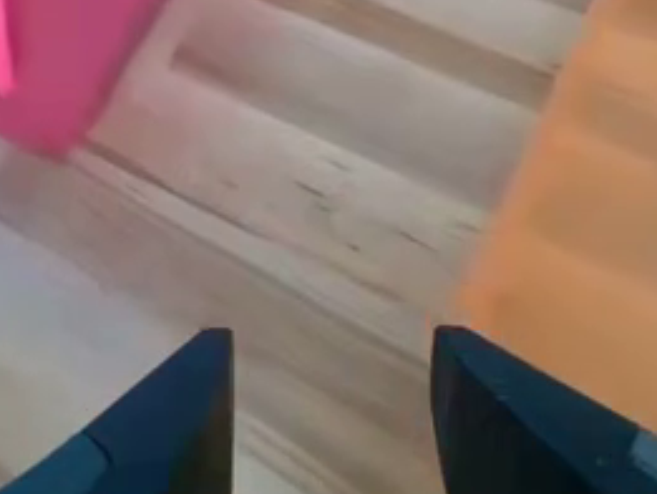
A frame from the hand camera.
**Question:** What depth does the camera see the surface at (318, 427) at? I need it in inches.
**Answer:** About 11.7 in from the camera.

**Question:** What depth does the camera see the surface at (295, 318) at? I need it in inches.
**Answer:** About 12.1 in from the camera.

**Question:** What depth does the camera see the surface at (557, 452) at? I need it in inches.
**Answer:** About 2.9 in from the camera.

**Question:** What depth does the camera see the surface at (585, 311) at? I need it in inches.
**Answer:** About 11.7 in from the camera.

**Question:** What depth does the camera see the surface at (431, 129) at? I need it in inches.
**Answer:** About 12.5 in from the camera.

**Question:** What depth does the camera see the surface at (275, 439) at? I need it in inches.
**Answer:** About 11.7 in from the camera.

